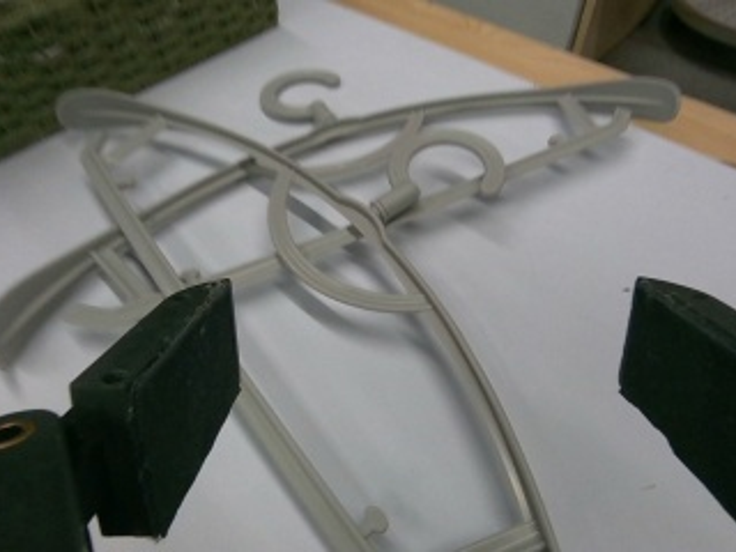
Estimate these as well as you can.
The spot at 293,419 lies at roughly 21.9 centimetres from the camera.
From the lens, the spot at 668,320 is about 8.3 centimetres away.
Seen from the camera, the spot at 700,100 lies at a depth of 134.9 centimetres.
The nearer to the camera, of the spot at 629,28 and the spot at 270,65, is the spot at 270,65.
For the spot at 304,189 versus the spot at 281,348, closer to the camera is the spot at 281,348.
